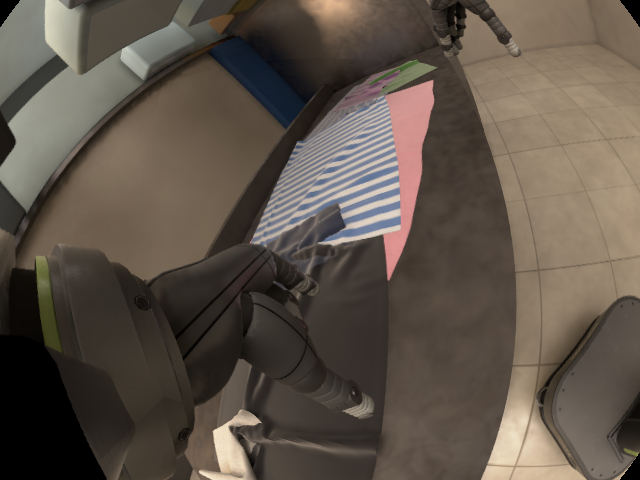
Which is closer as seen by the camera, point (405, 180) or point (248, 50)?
point (405, 180)

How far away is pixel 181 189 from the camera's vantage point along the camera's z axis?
32.44 inches

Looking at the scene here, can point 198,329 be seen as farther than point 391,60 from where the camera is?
No

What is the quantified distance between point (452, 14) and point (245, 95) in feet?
4.00

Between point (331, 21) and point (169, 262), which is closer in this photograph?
point (169, 262)

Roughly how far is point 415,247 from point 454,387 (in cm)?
19.3

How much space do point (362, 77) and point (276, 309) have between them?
140.8 cm

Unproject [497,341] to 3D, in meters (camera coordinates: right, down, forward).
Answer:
(0.181, 0.103, 0.171)

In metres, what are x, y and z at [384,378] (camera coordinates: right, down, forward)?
(0.074, 0.160, 0.227)

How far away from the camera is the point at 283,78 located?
121.6 cm

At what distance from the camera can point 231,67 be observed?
0.96 meters

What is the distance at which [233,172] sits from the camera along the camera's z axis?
1016 millimetres

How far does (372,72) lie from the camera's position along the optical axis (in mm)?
1035

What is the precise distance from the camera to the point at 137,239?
67.6 cm

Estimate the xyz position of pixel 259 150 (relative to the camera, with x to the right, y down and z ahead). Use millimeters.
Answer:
(-321, -474, 1136)

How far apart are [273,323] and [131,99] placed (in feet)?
3.63

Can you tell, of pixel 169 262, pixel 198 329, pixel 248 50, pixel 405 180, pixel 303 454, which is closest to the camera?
pixel 198 329

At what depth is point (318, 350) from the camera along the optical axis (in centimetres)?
30.9

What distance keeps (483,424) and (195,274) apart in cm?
26.3

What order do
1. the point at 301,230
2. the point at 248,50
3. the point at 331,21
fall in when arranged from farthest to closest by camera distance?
the point at 248,50, the point at 331,21, the point at 301,230

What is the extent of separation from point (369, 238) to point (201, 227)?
0.77 m

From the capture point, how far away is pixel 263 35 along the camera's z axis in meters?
0.96

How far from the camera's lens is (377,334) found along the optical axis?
0.882 feet
